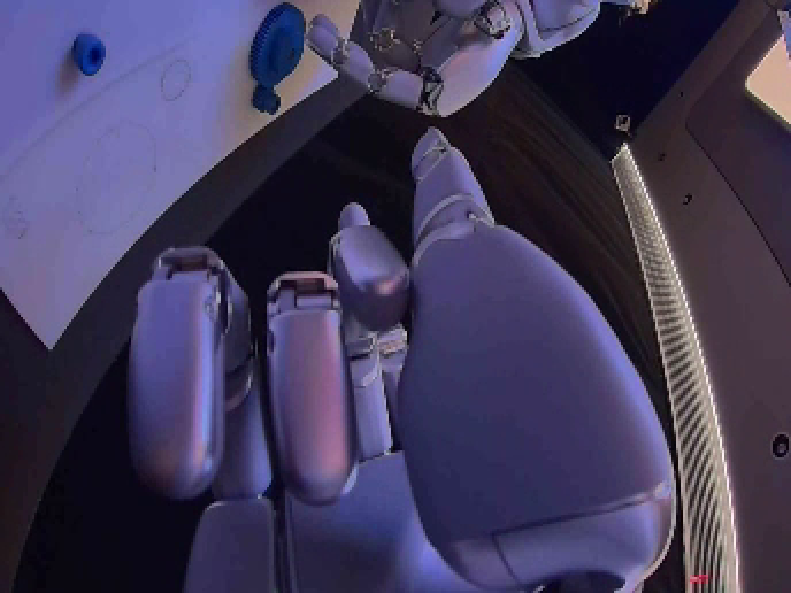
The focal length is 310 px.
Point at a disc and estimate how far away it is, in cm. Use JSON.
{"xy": [272, 49], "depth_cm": 20.5}
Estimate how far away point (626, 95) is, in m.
2.442
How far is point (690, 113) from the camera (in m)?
1.992
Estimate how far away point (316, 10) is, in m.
0.249
